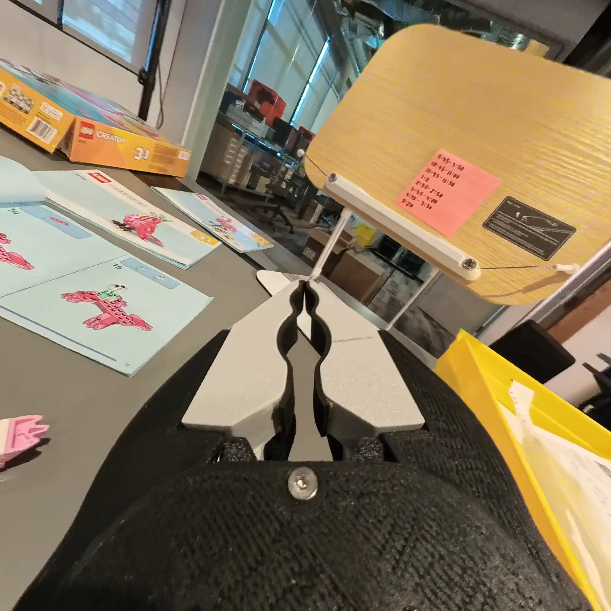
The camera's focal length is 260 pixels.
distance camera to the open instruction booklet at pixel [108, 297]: 21cm.
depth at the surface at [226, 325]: 26cm.
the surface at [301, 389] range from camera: 24cm.
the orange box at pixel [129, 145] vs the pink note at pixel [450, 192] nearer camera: The pink note.
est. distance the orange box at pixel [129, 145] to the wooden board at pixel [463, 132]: 49cm.
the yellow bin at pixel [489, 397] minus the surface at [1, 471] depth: 7cm.
